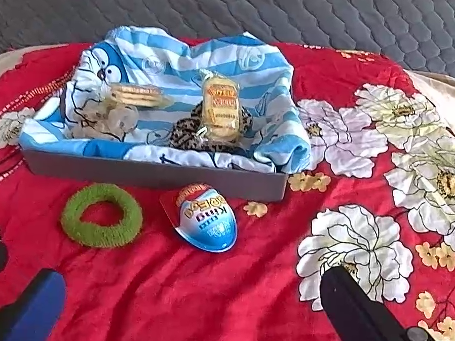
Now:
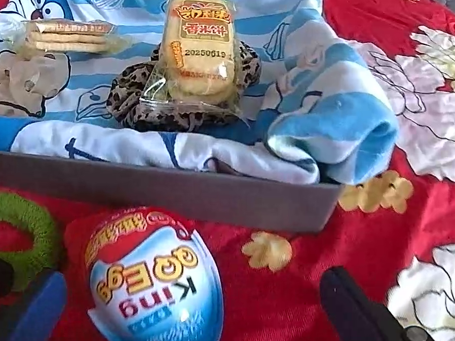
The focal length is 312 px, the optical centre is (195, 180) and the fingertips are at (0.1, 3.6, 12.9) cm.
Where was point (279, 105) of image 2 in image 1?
[260, 142]
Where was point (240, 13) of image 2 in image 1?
[243, 85]
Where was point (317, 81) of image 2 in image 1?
[277, 130]
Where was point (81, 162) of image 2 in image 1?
[169, 165]
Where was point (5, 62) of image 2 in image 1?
[92, 107]
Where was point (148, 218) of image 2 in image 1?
[205, 185]
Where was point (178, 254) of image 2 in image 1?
[219, 198]
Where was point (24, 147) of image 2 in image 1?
[132, 157]
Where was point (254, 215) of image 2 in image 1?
[249, 189]
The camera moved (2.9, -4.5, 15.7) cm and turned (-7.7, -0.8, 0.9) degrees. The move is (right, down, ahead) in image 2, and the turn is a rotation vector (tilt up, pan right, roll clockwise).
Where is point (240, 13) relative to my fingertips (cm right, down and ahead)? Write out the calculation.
In image 1: (243, 85)
Lens distortion: too large to triangulate
Estimated depth ≈ 24.7 cm
Right of the camera ≈ 4.1 cm
Down from the camera ≈ -14.9 cm
Offset = (right, down, depth) - fingertips = (4.1, -14.9, 24.7) - (0.1, 3.6, 12.9) = (4.0, -18.5, 11.8) cm
Is that point where the fingertips would close? no
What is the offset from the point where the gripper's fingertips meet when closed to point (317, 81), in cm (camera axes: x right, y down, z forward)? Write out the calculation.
In image 1: (277, 130)
Lens distortion: too large to triangulate
Estimated depth ≈ 11.8 cm
Right of the camera ≈ 5.1 cm
Down from the camera ≈ -4.1 cm
Offset = (right, down, depth) - fingertips = (5.1, -4.1, 11.8) - (0.1, 3.6, 12.9) = (5.0, -7.7, -1.1) cm
Is that point where the fingertips would close? no
